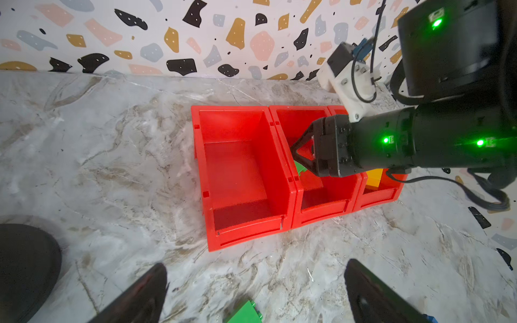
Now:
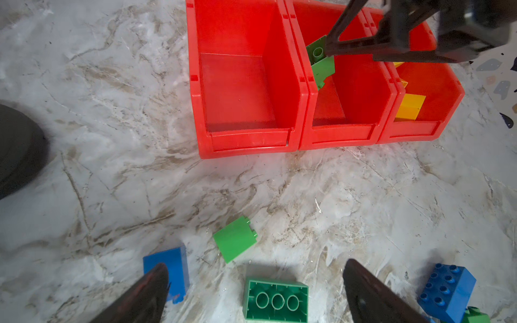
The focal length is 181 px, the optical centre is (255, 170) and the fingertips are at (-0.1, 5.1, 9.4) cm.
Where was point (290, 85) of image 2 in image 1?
[281, 180]
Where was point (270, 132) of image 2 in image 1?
[267, 220]
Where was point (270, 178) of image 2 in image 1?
[268, 255]
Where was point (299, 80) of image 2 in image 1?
[288, 180]
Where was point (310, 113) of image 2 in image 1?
[298, 203]
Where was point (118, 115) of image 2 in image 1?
[128, 213]
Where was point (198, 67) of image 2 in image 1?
[209, 182]
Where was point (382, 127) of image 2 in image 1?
[354, 200]
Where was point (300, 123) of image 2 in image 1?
[291, 211]
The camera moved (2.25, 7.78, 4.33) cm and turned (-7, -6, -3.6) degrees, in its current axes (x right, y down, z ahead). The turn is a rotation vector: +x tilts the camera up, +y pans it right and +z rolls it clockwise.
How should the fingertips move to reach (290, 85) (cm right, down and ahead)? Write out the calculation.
Same point in image 1: (281, 180)
Lens distortion: small, but non-square pixels can throw off triangulation
Estimated depth: about 21.0 cm
Right of the camera: about 4.2 cm
Down from the camera: about -9.3 cm
Offset = (right, down, depth) - fingertips = (4.2, -9.3, 21.0) - (-0.1, 5.1, 9.4) = (4.3, -14.4, 11.6) cm
Is that point where the fingertips would close? no
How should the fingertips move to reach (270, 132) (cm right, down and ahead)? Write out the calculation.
Same point in image 1: (267, 220)
Lens distortion: small, but non-square pixels can throw off triangulation
Estimated depth: about 21.0 cm
Right of the camera: about 1.8 cm
Down from the camera: about -4.2 cm
Offset = (right, down, depth) - fingertips = (1.8, -4.2, 21.0) - (-0.1, 5.1, 9.4) = (1.9, -9.3, 11.6) cm
Is that point where the fingertips would close? no
